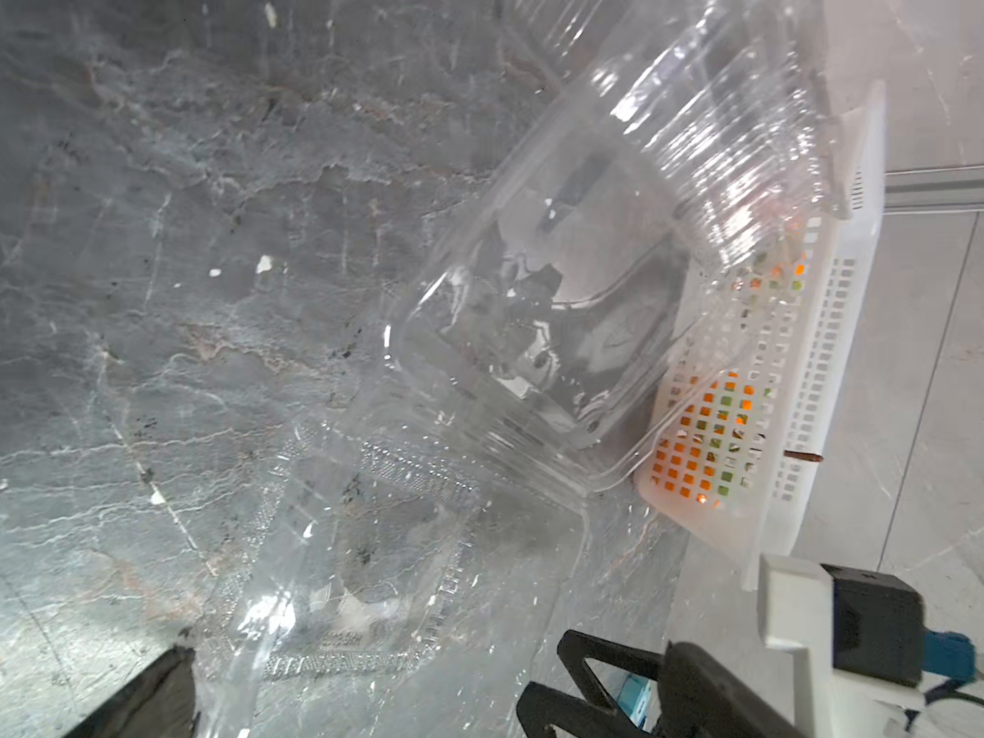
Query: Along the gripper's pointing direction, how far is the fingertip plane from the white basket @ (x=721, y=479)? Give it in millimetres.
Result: about 240 mm
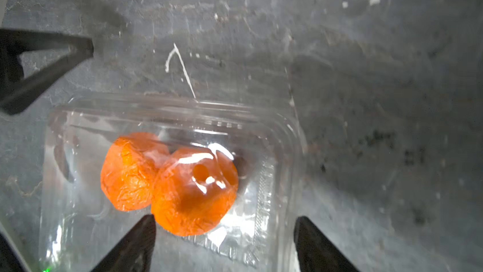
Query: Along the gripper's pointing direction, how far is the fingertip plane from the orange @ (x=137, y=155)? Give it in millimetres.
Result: about 49 mm
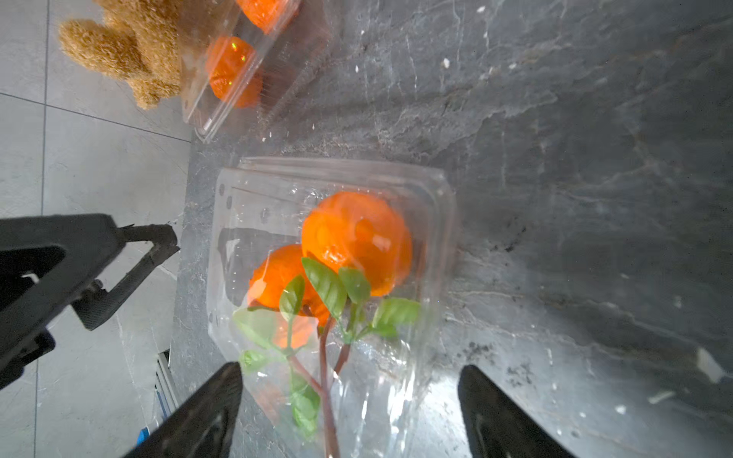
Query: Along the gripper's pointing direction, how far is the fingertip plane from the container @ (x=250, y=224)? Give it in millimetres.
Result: about 201 mm
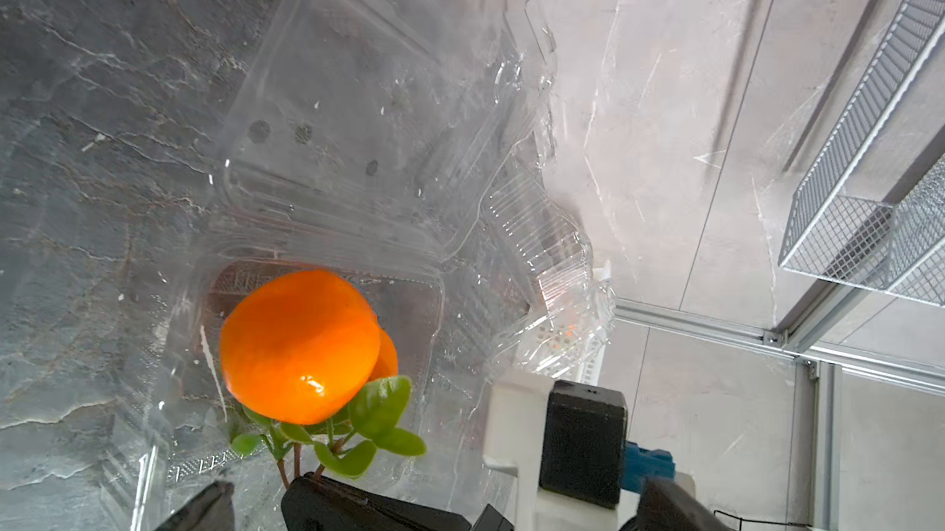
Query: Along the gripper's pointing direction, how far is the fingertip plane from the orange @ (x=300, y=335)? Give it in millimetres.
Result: about 62 mm
